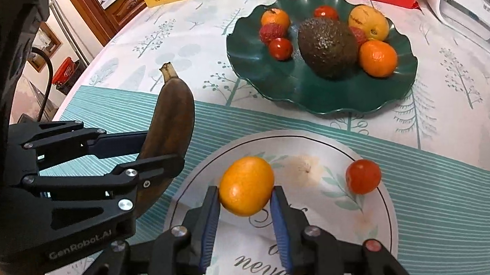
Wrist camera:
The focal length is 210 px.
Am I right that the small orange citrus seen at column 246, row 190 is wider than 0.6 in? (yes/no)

Yes

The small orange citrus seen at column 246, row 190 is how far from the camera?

Somewhere near 10.8 cm.

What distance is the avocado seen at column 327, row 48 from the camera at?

Somewhere near 16.7 cm.

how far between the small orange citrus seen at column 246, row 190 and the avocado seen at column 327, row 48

Roughly 14.7 cm in a straight line.

